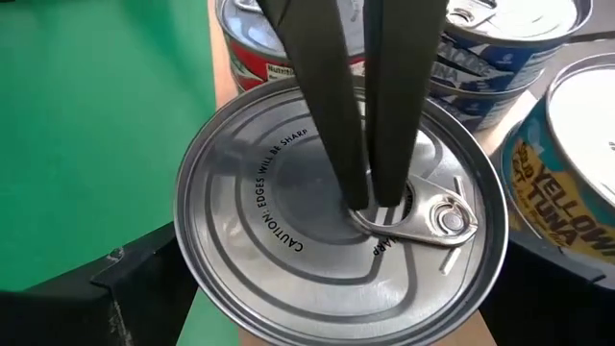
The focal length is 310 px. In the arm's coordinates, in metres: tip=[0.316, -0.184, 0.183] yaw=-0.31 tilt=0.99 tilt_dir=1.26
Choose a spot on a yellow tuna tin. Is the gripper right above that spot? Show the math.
Yellow tuna tin: at (572, 183)
Going straight down, the gripper lands at: (337, 226)
Gap right in the image ≈ 0.069 m
Gap up in the image ≈ 0.003 m
Image right, in the arm's axes = (cos(yaw), sin(yaw)) = (cos(-0.31), sin(-0.31)) = (0.952, -0.305)
Image up, in the arm's axes = (-sin(yaw), cos(yaw)) = (0.305, 0.952)
Move = gap right × image right + gap up × image up = 0.069 × (0.952, -0.305) + 0.003 × (0.305, 0.952) = (0.067, -0.018) m
Goal = tip + move = (0.316, -0.184) + (0.067, -0.018) = (0.383, -0.202) m
Length of the move = √(0.067² + (-0.018)²) = 0.069 m
Lined up (within 0.02 m)? 0.069 ≥ 0.02, so no
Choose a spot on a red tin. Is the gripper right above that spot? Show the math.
Red tin: at (256, 53)
Going straight down, the gripper lands at: (337, 226)
Gap right in the image ≈ -0.032 m
Gap up in the image ≈ 0.067 m
Image right, in the arm's axes = (cos(yaw), sin(yaw)) = (cos(-0.31), sin(-0.31)) = (0.952, -0.305)
Image up, in the arm's axes = (-sin(yaw), cos(yaw)) = (0.305, 0.952)
Move = gap right × image right + gap up × image up = -0.032 × (0.952, -0.305) + 0.067 × (0.305, 0.952) = (-0.010, 0.074) m
Goal = tip + move = (0.316, -0.184) + (-0.010, 0.074) = (0.306, -0.110) m
Length of the move = √((-0.010)² + 0.074²) = 0.075 m
Lined up (within 0.02 m)? 0.075 ≥ 0.02, so no
